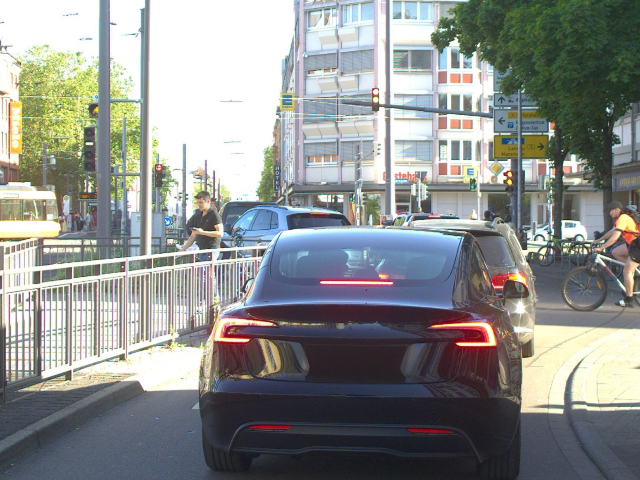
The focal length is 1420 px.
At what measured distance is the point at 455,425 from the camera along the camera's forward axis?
742 cm

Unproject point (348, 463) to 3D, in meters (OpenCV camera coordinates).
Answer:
(0.15, 1.22, 7.78)

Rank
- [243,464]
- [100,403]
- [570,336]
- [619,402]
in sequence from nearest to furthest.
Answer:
[243,464] < [100,403] < [619,402] < [570,336]

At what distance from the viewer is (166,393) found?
38.7 ft

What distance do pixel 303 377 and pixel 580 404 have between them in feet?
15.2

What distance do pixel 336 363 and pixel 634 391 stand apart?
17.7 feet

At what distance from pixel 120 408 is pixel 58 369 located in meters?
0.72

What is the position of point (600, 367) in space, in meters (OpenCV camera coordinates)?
(2.75, 1.25, 13.93)

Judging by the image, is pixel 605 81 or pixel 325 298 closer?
pixel 325 298

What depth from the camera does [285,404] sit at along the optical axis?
7518mm

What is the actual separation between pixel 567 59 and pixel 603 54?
5.10ft

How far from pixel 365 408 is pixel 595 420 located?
366 centimetres

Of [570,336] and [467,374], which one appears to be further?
[570,336]

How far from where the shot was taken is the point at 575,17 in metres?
28.4

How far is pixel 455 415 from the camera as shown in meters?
7.48

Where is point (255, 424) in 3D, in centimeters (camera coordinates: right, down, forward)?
(-34, 98, 756)

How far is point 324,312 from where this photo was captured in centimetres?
747

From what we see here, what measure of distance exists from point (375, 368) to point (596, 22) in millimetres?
22207

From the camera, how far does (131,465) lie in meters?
8.59

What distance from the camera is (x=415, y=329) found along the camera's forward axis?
739cm

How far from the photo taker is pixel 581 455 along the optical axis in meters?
9.16

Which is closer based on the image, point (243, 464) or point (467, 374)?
point (467, 374)

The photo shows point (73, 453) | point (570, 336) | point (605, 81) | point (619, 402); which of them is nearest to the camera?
point (73, 453)
